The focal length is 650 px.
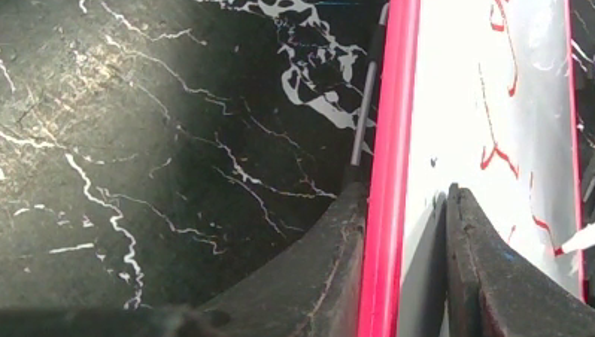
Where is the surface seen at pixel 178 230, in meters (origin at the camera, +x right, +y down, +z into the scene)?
(-0.054, 0.029, 0.322)

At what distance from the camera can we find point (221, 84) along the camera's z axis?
0.345 meters

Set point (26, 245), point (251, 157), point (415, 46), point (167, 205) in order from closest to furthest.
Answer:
point (415, 46)
point (26, 245)
point (167, 205)
point (251, 157)

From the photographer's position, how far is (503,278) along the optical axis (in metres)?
0.087

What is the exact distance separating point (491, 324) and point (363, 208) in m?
0.055

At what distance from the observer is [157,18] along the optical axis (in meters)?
0.337

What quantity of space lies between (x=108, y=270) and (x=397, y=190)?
0.216 metres

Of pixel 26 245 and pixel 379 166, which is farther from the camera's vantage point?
pixel 26 245

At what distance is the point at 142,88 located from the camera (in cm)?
32.8

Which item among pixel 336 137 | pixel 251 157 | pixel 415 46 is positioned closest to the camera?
pixel 415 46

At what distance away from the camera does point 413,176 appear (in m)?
0.125

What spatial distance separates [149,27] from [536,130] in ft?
0.644

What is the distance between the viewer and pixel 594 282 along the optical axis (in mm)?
430

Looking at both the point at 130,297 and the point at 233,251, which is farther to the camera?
the point at 233,251

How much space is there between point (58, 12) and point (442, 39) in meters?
0.223

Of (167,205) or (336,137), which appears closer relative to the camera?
(167,205)

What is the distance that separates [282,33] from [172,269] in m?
0.140

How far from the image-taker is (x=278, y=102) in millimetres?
356

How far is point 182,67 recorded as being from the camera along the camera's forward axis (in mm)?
338

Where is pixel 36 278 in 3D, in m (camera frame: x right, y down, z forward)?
(-0.107, 0.045, 0.296)

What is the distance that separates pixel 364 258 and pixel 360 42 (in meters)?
0.292

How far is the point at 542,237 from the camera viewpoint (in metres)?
0.247

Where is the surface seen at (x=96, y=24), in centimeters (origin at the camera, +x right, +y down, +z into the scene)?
(-9.4, -6.9, 32.5)
